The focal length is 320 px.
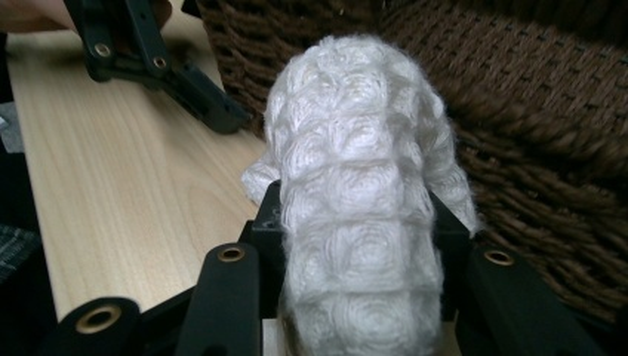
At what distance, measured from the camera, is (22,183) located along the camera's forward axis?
0.808 feet

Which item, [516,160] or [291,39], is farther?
[291,39]

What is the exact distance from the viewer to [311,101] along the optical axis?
0.247ft

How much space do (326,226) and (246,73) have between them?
4.16 inches

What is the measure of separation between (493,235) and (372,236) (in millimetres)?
46

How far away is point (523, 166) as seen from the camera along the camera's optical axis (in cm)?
8.4

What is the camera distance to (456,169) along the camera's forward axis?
0.272ft

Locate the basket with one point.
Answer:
[533, 111]

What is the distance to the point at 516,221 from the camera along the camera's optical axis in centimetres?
9.6

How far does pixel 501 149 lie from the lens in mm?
86

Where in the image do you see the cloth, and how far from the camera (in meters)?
(356,149), 0.067 meters

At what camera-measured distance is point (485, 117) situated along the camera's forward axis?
3.25 inches

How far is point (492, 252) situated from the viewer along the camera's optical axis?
0.069 m

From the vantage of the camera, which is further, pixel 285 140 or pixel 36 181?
pixel 36 181

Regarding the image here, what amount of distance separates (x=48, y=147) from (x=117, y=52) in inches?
3.37

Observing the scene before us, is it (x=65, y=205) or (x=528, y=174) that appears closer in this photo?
(x=528, y=174)

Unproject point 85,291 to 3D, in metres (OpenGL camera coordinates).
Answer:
(-0.094, -0.047, -0.132)

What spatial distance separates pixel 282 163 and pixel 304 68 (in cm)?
2.4

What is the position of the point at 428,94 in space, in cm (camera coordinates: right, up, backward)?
(2.7, 1.9, -7.4)
